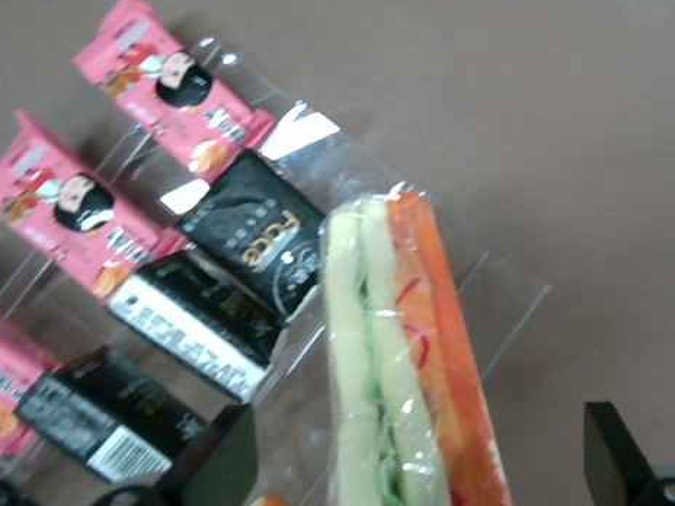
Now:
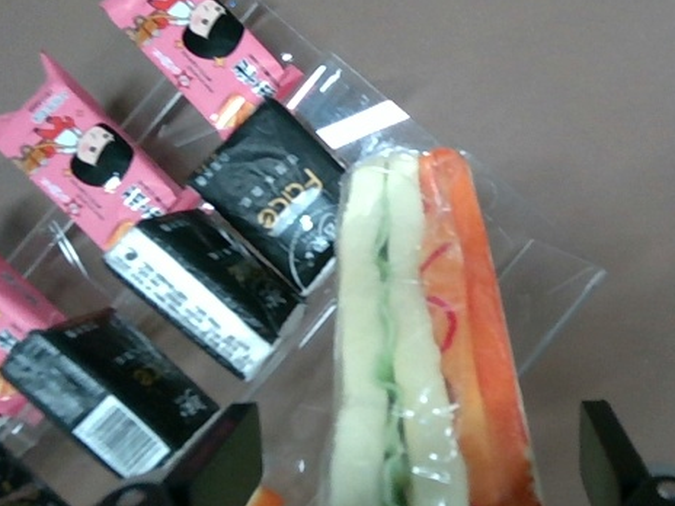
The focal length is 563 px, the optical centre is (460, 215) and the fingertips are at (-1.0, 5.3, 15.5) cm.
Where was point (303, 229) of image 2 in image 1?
[284, 263]
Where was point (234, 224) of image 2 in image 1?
[223, 264]
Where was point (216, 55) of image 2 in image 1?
[188, 105]
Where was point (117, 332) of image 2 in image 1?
[116, 368]
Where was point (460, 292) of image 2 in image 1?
[430, 320]
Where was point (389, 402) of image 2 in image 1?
[379, 415]
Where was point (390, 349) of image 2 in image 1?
[377, 371]
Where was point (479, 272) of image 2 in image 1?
[445, 301]
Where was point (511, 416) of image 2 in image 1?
[477, 417]
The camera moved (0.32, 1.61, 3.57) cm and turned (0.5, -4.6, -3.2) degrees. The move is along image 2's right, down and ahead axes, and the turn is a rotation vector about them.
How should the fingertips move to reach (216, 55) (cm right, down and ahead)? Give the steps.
Match in image 1: (188, 105)
Lens distortion: small
Corrected for the turn = (188, 105) rotated by (-0.5, 4.6, 3.2) degrees = (248, 100)
Shift in y = 100 - 55 = 45 px
Pixels from centre = 100 - 215 = -115 px
Depth = (focal length · move down - pixels from centre · move ahead) / shift = (563 · 1.61 - (-115) · 3.57) / 45 = (906.43 - (-410.55)) / 45 = 1316.98 / 45 = 29.3 cm
Right of the camera = (x - centre x) · depth / focal length = (216 - 460) · 29.3 / 563 = -12.7 cm
Down from the camera = (y - centre y) · depth / focal length = (55 - 215) · 29.3 / 563 = -8.3 cm
From the fingertips = (right, down, depth) - fingertips = (-12.7, -8.3, 29.3) - (-1.0, 5.3, 15.5) = (-11.7, -13.6, 13.8) cm
Between the fingers? no
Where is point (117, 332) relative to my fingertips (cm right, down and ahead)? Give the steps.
Match in image 1: (116, 368)
Lens distortion: small
Corrected for the turn = (116, 368) rotated by (-0.5, 4.6, 3.2) degrees = (167, 349)
Shift in x = 167 - 117 = 50 px
Pixels from centre = 167 - 460 = -293 px
Depth = (focal length · move right - pixels from centre · move ahead) / shift = (563 · 0.32 - (-293) · 3.57) / 50 = (180.16 - (-1046.01)) / 50 = 1226.17 / 50 = 24.5 cm
Right of the camera ≈ -15.1 cm
Down from the camera ≈ 5.2 cm
From the fingertips = (right, down, depth) - fingertips = (-15.1, 5.2, 24.5) - (-1.0, 5.3, 15.5) = (-14.1, -0.1, 9.0) cm
Between the fingers? no
